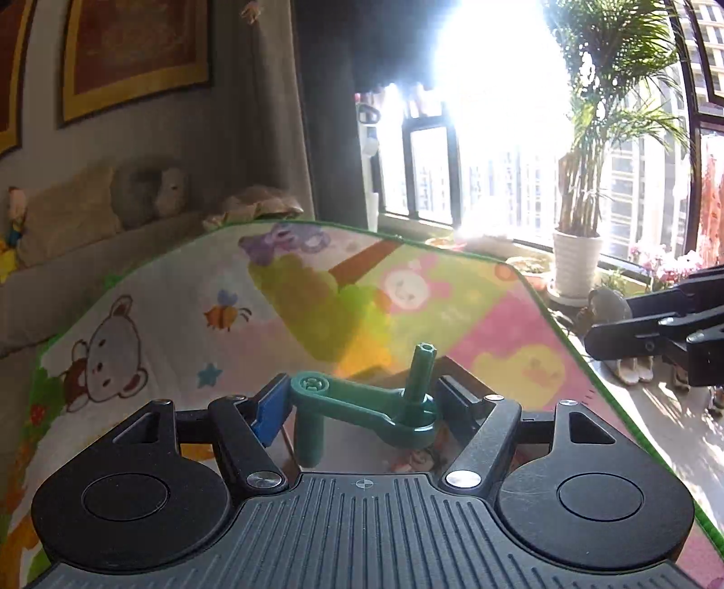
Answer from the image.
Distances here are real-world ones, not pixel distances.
| the point at (130, 412) / the point at (192, 290) distance | 0.24 metres |
| depth reading for the potted plant at (577, 267) | 1.53 metres |
| distant one of the point at (130, 412), the green plastic crank toy at (362, 405) | the point at (130, 412) |
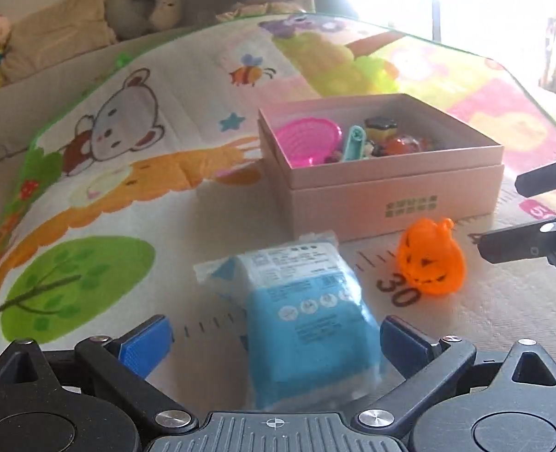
| the pink open box at (393, 198) / the orange pumpkin toy at (432, 263) distance | 0.07 metres |
| depth reading for the pink open box at (393, 198) | 0.25 metres |
| distant one of the point at (536, 88), the orange pumpkin toy at (432, 263) | the point at (536, 88) |
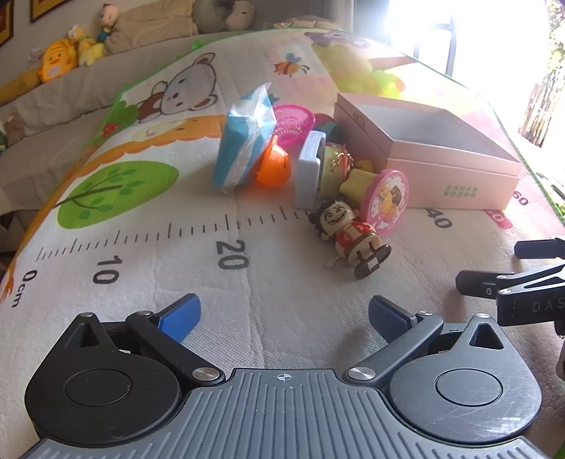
| the play mat at (141, 268) / the grey-white case at (311, 173) distance | 0.15 metres |
| depth reading for the point at (73, 260) | 0.17 metres |
| distant one of the wooden-looking figurine at (350, 237), the grey-white case at (311, 173) | the grey-white case |
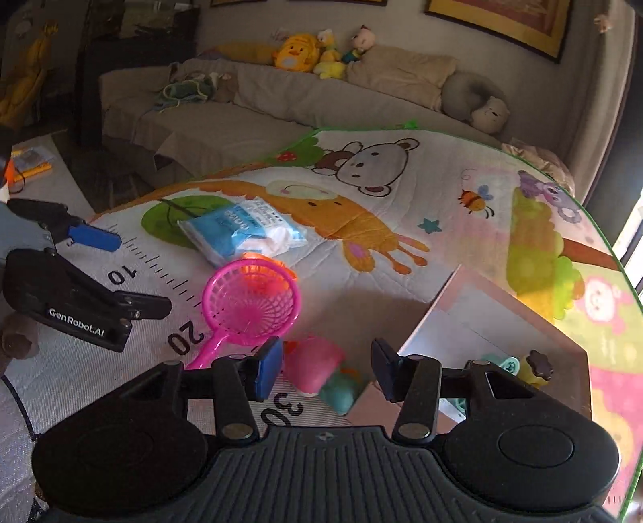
| the orange toy at (265, 274) / the cardboard box at (498, 318) distance | 0.26 metres |
| depth reading for the orange toy at (265, 274) | 0.27 metres |
| distant one of the point at (201, 385), the cardboard box at (498, 318) | the cardboard box at (498, 318) |
